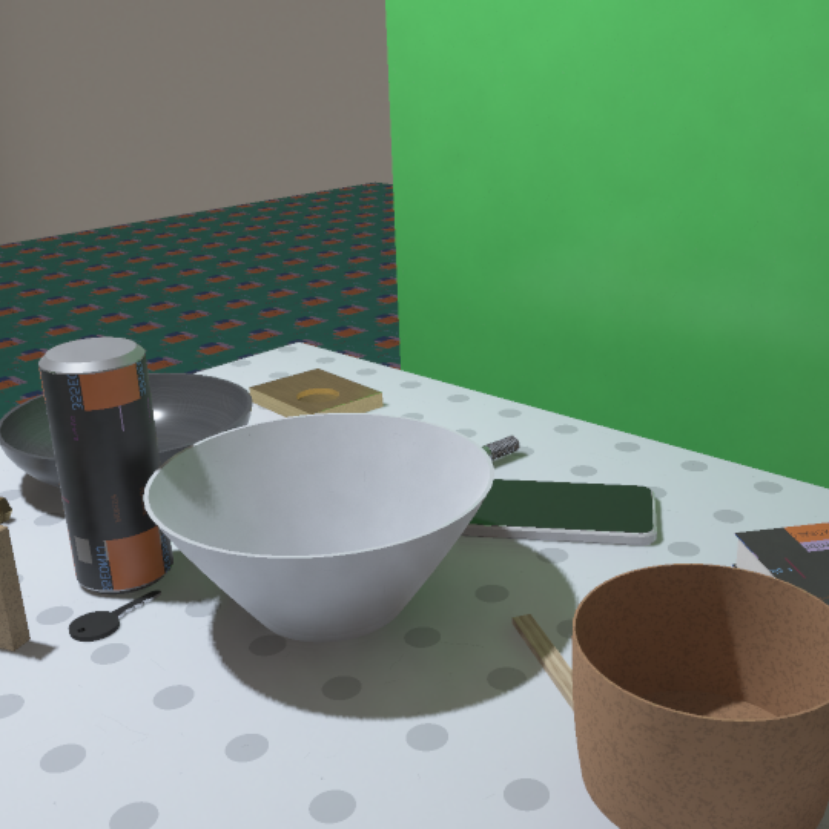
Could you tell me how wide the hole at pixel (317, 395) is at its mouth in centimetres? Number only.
3.5
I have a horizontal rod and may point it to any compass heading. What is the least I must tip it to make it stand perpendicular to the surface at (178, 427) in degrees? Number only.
57
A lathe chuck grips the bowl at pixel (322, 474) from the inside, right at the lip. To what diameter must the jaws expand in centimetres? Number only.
17.2
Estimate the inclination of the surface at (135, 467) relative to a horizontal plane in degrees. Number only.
90
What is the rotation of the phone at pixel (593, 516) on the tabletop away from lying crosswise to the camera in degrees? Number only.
11
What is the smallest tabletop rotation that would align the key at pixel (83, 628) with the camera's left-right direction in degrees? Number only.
66
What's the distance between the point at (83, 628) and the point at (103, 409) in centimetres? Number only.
11.4
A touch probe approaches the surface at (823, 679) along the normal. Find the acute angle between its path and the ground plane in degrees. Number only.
3
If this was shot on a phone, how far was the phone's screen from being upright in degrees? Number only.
21
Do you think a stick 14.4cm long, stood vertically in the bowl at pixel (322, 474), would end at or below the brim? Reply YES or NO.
NO
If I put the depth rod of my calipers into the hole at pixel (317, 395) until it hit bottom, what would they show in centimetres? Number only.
0.5
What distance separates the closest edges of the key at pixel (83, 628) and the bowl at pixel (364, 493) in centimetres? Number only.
4.4
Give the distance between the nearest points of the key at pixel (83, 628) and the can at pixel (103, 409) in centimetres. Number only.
0.5
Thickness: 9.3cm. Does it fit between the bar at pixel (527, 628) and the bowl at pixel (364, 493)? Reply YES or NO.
NO
